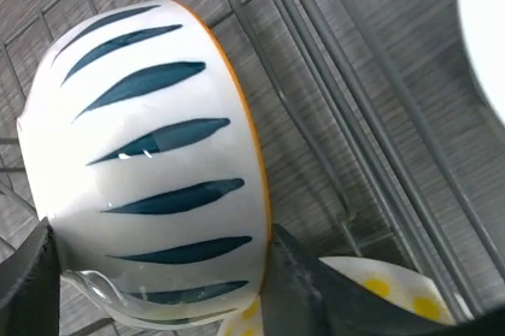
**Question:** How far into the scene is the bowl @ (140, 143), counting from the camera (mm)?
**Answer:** 116 millimeters

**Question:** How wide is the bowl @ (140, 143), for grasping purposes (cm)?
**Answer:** 6.5 centimeters

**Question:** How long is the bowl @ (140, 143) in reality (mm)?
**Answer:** 93 millimeters

